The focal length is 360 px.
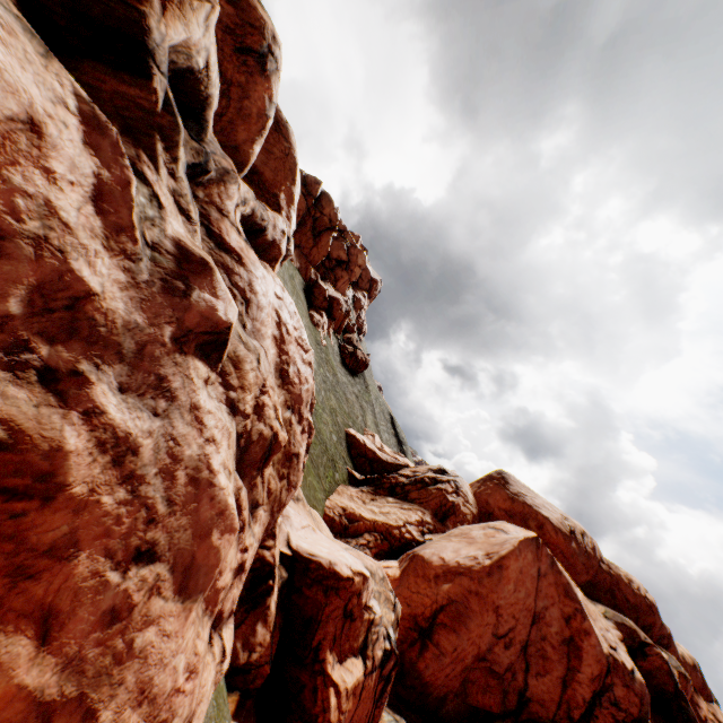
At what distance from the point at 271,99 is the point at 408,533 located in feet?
106

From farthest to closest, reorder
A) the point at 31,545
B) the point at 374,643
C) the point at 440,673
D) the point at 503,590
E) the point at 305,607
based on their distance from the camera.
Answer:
the point at 503,590
the point at 440,673
the point at 374,643
the point at 305,607
the point at 31,545

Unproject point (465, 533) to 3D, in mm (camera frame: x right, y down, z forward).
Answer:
(7922, 13061, 27406)

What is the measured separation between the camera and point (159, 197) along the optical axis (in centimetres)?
342

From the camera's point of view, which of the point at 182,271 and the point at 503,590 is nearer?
the point at 182,271

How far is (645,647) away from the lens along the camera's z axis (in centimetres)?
2891

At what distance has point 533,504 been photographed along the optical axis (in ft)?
120

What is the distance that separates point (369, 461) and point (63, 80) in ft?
153

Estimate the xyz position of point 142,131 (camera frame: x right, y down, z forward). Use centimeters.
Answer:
(-199, -209, 329)

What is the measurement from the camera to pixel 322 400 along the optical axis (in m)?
45.3

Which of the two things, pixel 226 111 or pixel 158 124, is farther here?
pixel 226 111

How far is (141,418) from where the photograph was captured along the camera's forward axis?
123 inches

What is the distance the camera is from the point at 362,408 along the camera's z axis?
196ft

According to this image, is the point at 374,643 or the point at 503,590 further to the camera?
the point at 503,590

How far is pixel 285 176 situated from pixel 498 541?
81.8ft

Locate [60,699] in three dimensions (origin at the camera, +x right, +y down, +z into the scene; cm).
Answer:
(-225, 253, 271)

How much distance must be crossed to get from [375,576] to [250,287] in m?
15.4

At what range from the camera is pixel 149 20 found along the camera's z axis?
3.10 metres

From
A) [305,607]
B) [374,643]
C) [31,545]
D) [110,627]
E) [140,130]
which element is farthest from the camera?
[374,643]

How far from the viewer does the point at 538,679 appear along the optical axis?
75.9ft

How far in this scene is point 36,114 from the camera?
2223 millimetres

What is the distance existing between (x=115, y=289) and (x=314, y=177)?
60967 mm

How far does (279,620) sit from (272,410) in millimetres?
8695
